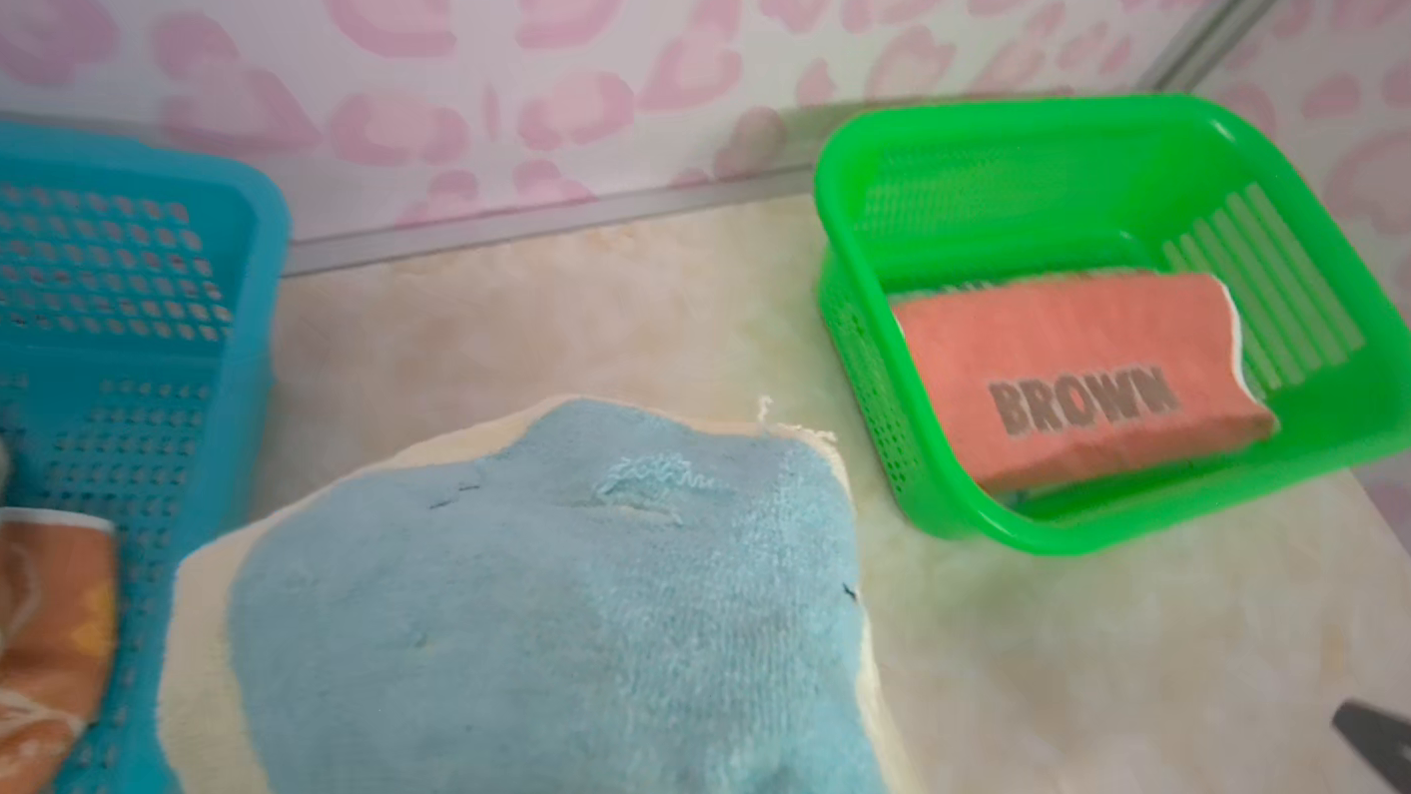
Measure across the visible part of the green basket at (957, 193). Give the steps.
Actual size ≈ 27.1 cm
Opposite edges: (1047, 100), (1183, 520)
Size in pixels = √((1183 − 1047)² + (520 − 100)²) = 441 px
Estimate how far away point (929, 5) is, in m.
0.450
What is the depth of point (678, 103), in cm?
44.1
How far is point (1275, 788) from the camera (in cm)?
40.3
